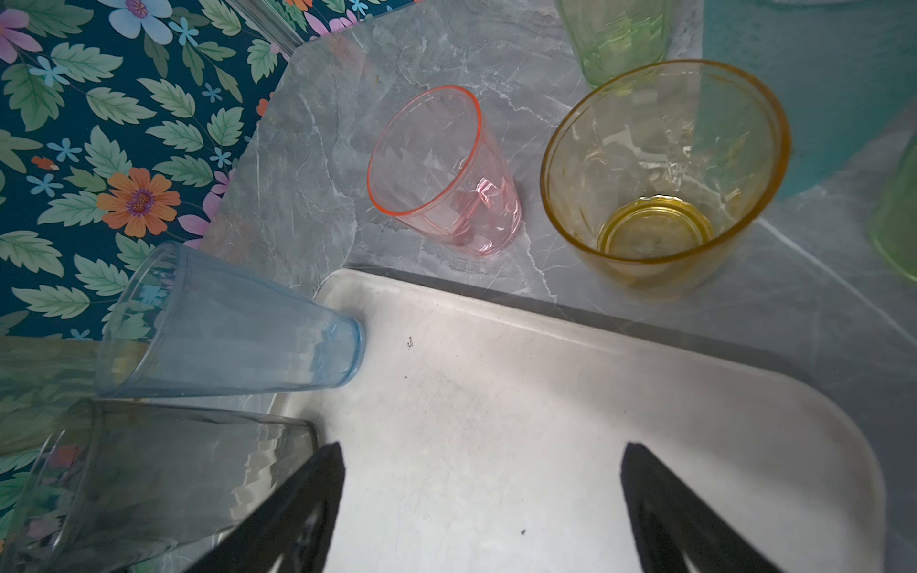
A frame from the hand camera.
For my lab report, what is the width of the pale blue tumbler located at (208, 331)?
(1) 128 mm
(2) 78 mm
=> 2
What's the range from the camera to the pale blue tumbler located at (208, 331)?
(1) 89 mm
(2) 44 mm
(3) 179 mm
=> 3
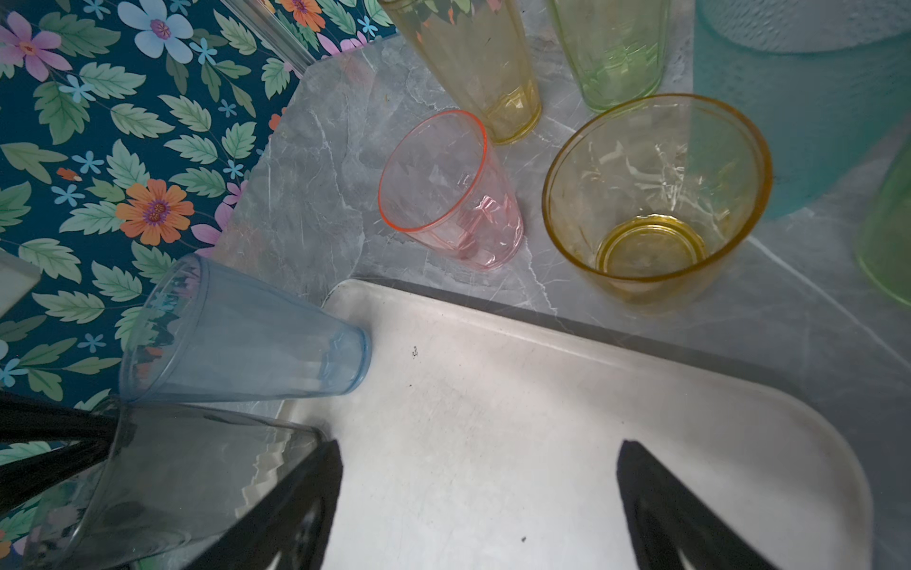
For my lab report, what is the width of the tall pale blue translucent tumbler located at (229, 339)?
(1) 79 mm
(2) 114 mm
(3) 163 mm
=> 1
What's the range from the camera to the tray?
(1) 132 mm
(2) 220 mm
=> 2
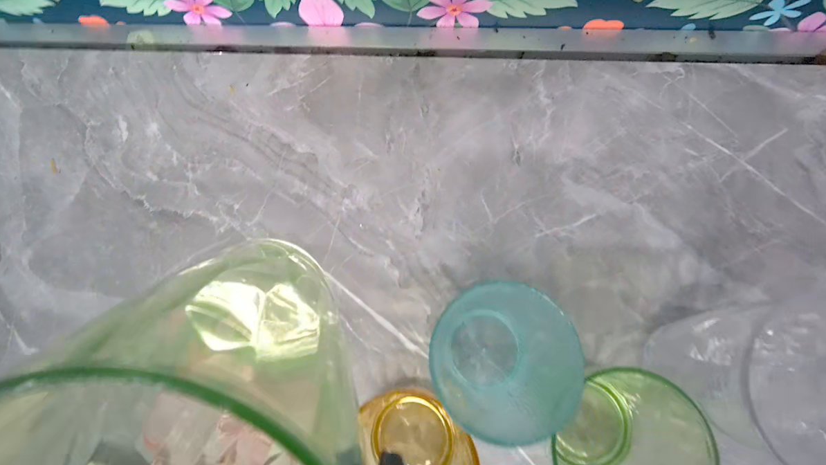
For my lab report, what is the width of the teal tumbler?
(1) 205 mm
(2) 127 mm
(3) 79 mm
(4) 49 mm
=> 3
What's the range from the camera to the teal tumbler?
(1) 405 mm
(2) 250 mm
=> 2
